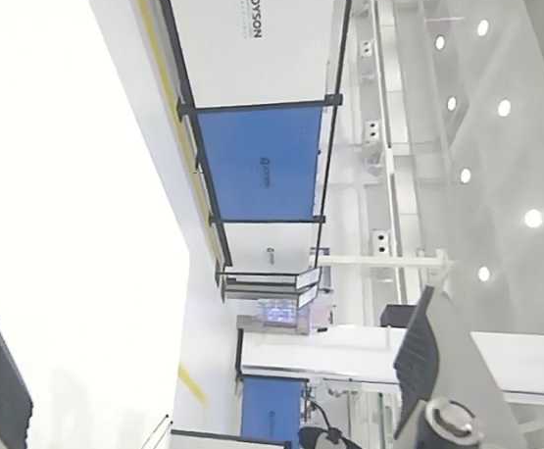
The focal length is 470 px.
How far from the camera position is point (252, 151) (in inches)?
128.19

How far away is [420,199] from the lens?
22.266ft

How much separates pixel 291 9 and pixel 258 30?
20.6 centimetres

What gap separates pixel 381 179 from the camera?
22.069 feet

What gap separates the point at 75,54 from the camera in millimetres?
439

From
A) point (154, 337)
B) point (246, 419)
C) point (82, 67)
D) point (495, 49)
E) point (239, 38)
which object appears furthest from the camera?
point (495, 49)

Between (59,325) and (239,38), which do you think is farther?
(239,38)

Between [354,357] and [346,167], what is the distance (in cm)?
288.4

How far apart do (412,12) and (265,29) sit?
5.981m

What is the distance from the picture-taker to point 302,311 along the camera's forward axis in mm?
5011

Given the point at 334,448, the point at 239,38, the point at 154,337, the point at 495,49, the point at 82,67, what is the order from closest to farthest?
the point at 334,448 → the point at 82,67 → the point at 154,337 → the point at 239,38 → the point at 495,49

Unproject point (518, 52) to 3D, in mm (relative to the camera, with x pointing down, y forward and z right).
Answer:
(-1990, 5923, 2813)

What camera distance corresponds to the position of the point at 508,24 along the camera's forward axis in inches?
239.80

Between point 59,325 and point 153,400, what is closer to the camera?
point 59,325

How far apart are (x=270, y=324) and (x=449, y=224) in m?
2.970

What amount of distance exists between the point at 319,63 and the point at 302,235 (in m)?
1.777

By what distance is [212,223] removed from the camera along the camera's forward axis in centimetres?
409.6

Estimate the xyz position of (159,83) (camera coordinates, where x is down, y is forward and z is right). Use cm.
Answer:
(-80.8, 254.9, -65.8)

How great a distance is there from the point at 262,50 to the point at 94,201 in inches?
91.14

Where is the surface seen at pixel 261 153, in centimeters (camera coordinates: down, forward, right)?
(-50.4, 326.9, -9.2)

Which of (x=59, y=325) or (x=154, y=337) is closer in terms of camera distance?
(x=59, y=325)

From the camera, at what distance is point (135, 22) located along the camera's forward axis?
7.130ft

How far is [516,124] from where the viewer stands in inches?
230.32
